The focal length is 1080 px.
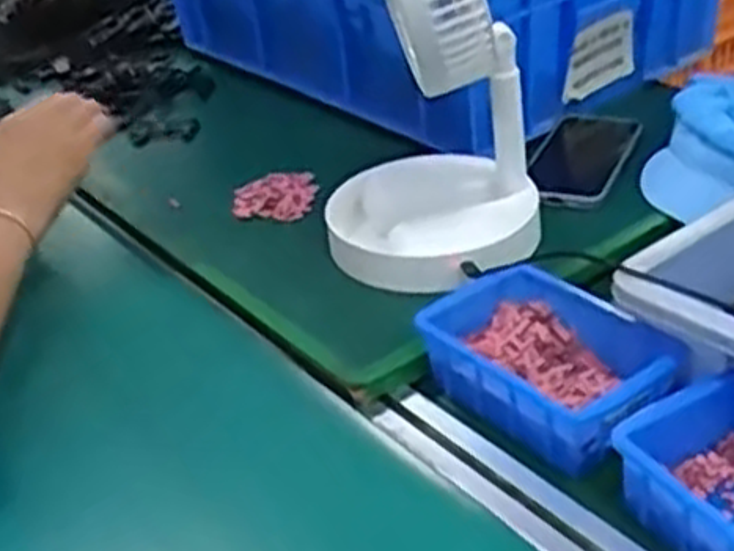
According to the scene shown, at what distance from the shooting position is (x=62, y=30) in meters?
1.201

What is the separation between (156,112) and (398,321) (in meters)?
0.463

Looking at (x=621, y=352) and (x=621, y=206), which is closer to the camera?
(x=621, y=352)

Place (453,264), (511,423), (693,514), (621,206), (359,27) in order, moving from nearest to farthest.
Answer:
(693,514) → (511,423) → (453,264) → (621,206) → (359,27)

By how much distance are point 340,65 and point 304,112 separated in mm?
55

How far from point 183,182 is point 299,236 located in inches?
6.93

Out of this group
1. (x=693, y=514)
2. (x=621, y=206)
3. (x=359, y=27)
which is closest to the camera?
(x=693, y=514)

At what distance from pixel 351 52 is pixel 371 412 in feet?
1.401

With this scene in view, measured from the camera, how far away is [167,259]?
872mm

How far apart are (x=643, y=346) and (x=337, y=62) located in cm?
45.9

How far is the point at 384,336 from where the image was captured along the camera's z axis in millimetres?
723

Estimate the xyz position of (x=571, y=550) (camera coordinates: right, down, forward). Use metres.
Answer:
(0.110, 0.148, 0.583)

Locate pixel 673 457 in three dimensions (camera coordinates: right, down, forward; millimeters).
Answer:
(171, 102, 604)

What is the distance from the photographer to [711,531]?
53.1cm

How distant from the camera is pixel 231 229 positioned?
87.4cm

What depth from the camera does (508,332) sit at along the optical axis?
0.702 metres

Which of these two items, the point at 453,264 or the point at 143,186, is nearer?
the point at 453,264

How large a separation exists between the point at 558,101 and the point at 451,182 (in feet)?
0.493

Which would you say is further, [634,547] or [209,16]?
[209,16]

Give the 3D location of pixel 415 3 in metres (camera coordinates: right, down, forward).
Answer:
(0.029, -0.162, 0.644)

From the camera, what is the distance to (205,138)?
3.410 feet

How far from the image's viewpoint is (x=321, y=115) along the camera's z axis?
1.017 m

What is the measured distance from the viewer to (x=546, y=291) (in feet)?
2.289
